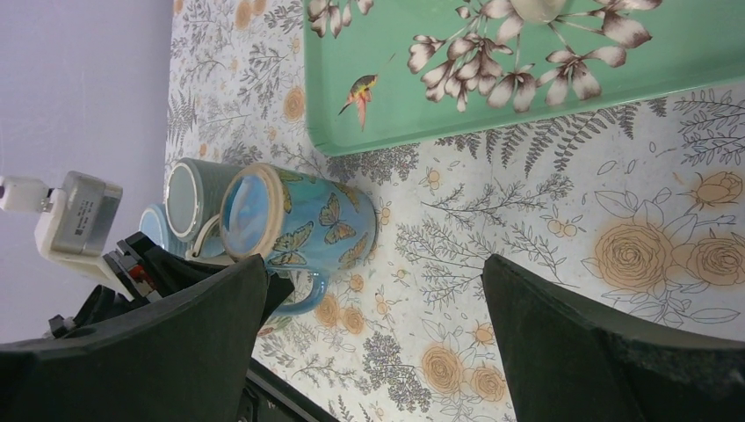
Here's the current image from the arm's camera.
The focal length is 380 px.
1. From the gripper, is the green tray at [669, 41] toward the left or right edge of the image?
Right.
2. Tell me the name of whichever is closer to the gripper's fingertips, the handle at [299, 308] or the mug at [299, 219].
The mug.
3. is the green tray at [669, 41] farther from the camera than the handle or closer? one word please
Closer.
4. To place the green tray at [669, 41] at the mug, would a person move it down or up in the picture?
Down.
